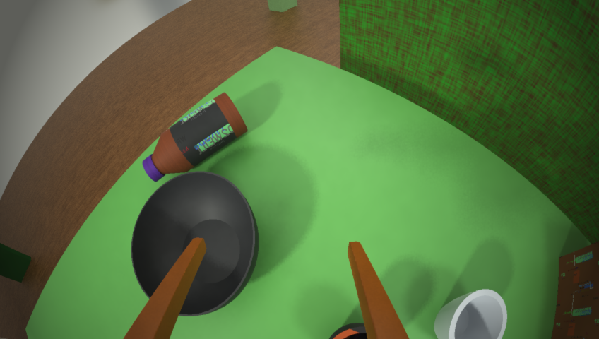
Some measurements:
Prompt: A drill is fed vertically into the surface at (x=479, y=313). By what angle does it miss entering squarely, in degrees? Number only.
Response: 77

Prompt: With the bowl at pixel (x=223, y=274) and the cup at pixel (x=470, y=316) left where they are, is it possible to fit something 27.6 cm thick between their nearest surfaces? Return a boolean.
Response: False

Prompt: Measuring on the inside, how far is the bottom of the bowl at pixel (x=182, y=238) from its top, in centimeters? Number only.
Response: 4.6

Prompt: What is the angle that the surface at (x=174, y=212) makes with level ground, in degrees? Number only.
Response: 52

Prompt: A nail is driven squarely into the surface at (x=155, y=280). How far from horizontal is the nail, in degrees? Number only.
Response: 23

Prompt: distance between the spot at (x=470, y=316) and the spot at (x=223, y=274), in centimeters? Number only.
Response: 23.0

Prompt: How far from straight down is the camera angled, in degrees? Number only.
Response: 31

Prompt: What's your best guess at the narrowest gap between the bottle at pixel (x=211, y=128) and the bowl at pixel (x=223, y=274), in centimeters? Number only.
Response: 2.9

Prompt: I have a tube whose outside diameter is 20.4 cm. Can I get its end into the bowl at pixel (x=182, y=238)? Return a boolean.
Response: False

